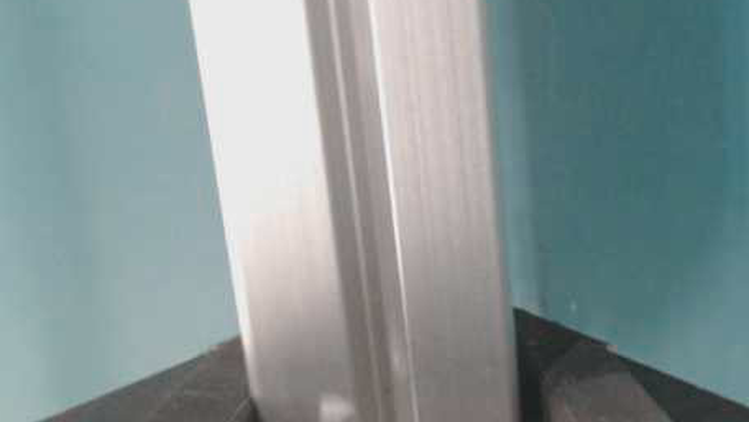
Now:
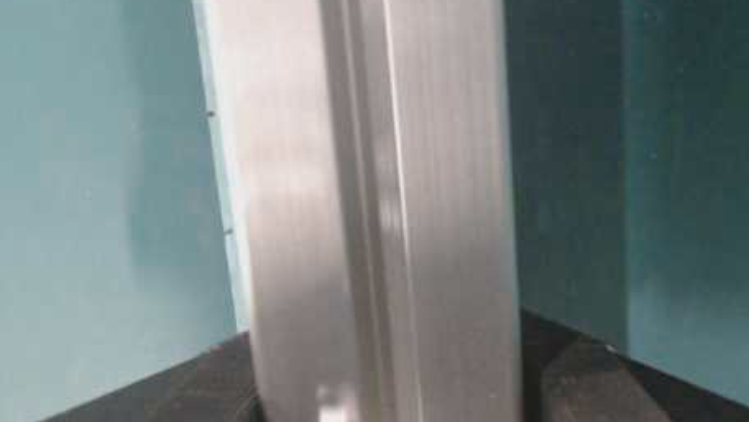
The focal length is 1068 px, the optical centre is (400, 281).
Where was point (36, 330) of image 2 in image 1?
[140, 182]
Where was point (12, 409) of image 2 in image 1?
[123, 233]
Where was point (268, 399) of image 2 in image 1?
moved
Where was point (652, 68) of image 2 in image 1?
[510, 18]
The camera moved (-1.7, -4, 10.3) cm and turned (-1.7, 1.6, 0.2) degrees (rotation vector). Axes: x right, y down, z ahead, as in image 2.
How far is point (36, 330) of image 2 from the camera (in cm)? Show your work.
In image 1: (140, 182)
Lens distortion: small
Without the rotation = (140, 182) rotated by (1.7, -1.6, -0.2) degrees = (107, 150)
Parallax in y = 150 − 330 = -180 px
Pixels from centre = 150 − 281 = -131 px
Depth = (focal length × move down − pixels from centre × move ahead) ÷ parallax = (1068 × (-4) − (-131) × 10.3) ÷ (-180) = (-4272 − (-1349.3)) ÷ (-180) = -2922.7 ÷ (-180) = 16.2 cm
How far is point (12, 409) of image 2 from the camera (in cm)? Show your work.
In image 1: (123, 233)
Lens distortion: small
Without the rotation = (123, 233) rotated by (1.7, -1.6, -0.2) degrees = (90, 202)
Parallax in y = 202 − 409 = -207 px
Pixels from centre = 202 − 281 = -79 px
Depth = (focal length × move down − pixels from centre × move ahead) ÷ parallax = (1068 × (-4) − (-79) × 10.3) ÷ (-207) = (-4272 − (-813.7)) ÷ (-207) = -3458.3 ÷ (-207) = 16.7 cm
